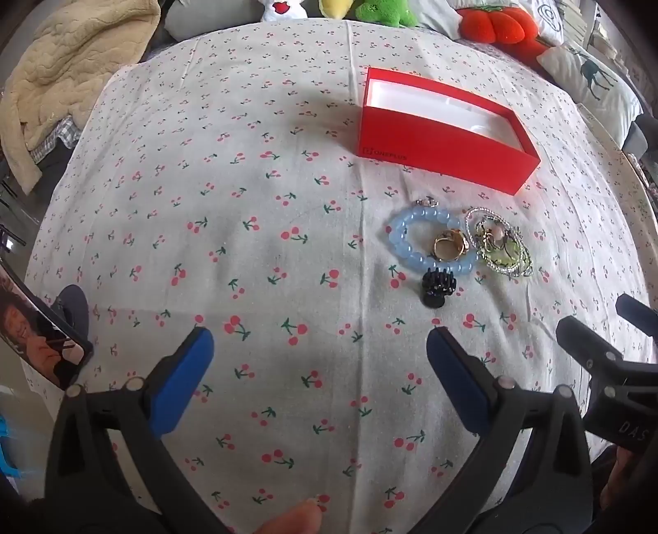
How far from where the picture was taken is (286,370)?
0.443ft

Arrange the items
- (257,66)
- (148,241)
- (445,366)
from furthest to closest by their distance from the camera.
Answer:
(257,66) > (148,241) > (445,366)

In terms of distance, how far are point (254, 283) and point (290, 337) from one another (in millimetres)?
43

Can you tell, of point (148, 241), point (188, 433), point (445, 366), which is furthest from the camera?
point (148, 241)

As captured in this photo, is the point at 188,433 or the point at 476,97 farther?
the point at 476,97

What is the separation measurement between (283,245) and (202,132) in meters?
0.178

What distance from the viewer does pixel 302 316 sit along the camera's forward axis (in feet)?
0.494

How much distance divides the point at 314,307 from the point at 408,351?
0.211ft

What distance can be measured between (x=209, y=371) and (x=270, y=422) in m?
0.048

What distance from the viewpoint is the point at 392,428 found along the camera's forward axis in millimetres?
117

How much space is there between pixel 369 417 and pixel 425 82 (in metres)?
0.302

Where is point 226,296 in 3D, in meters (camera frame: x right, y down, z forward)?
(-0.060, 0.025, 0.158)

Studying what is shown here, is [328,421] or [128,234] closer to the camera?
[328,421]

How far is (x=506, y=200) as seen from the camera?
0.197 meters

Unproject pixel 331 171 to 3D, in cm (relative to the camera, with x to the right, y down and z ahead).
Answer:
(1.2, -7.3, 20.3)

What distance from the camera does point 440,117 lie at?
0.199 metres

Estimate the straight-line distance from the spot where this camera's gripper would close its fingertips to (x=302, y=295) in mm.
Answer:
31

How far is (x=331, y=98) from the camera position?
0.254m

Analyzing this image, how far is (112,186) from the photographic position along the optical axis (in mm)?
215

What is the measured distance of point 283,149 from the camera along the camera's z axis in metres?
0.213

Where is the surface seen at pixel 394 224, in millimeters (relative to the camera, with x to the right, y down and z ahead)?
(58, -26, 184)

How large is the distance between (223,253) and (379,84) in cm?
22.6

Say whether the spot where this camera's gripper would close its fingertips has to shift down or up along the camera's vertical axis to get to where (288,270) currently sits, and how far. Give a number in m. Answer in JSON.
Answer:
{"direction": "up", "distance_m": 0.027}

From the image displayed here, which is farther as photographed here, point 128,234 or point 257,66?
point 257,66

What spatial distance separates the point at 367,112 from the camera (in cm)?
17.4

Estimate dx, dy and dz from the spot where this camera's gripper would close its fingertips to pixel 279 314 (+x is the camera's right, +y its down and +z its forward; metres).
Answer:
(-0.023, -0.001, 0.021)

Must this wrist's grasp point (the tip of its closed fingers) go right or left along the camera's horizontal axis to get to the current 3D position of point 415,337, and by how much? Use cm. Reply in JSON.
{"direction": "right", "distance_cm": 6.1}
